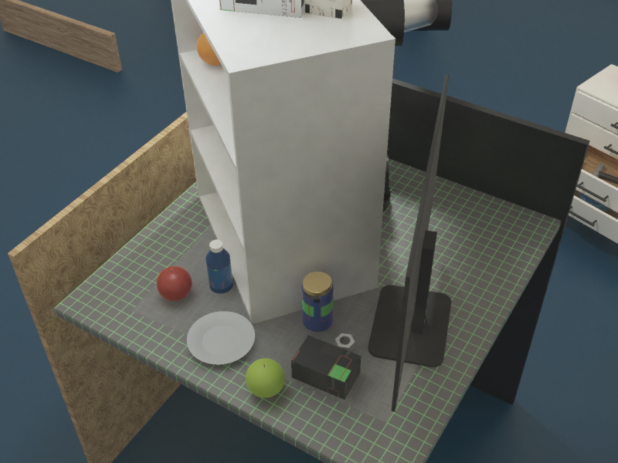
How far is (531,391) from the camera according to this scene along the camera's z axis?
2.698 meters

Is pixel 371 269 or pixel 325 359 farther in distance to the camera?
pixel 371 269

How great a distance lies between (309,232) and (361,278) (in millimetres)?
232

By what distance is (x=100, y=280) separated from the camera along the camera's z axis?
1.948 metres

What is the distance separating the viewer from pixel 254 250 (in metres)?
1.684

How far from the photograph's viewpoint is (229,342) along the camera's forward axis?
179.8cm

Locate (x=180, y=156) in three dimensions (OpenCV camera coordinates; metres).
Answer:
(-0.363, -0.212, 2.231)

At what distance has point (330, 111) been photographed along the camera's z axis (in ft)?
4.961

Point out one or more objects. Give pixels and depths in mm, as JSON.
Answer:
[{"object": "bottle", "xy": [219, 268], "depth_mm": 1851}, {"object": "plate", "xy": [220, 337], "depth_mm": 1808}]

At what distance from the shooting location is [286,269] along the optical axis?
1760 mm

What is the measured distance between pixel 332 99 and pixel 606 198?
1.870 meters

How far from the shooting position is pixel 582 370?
9.050ft

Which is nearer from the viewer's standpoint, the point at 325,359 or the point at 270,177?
the point at 270,177

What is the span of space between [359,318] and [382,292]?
0.305 feet

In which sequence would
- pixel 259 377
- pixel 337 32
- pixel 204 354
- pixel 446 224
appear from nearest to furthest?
pixel 337 32
pixel 259 377
pixel 204 354
pixel 446 224

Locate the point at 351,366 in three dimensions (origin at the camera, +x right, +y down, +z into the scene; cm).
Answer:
(8.9, 28.5, 167.5)

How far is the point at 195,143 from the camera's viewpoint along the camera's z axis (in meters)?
2.034

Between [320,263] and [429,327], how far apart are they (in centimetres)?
29.1
